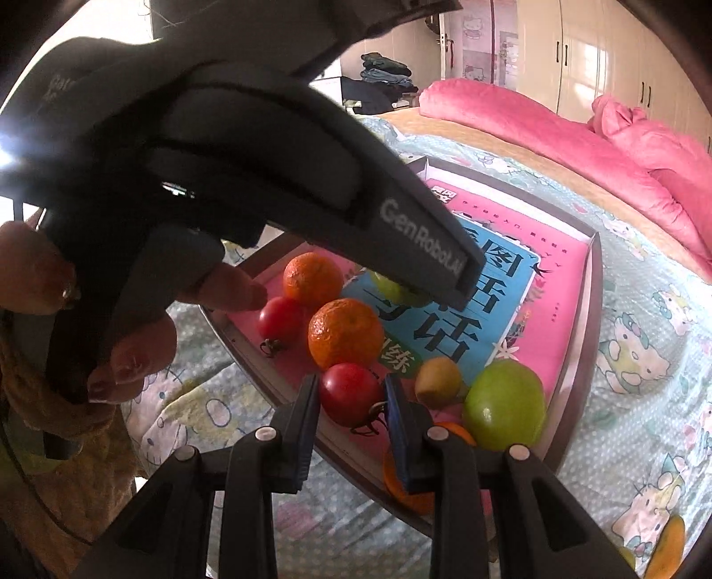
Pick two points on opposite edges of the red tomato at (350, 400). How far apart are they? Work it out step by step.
Physical span ≈ 2.9 cm
Edges: (344, 427), (359, 365)
Span in pixels = √((359 - 344)² + (427 - 365)²) = 64 px
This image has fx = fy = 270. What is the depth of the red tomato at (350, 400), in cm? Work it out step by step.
Distance = focal length · physical span / span in pixels = 270 · 2.9 / 64 = 12.2 cm
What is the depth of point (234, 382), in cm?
16.4
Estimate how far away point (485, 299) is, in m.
0.183
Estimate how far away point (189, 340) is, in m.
0.181
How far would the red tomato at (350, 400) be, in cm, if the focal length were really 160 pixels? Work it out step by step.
Distance = focal length · physical span / span in pixels = 160 · 2.9 / 64 = 7.2 cm
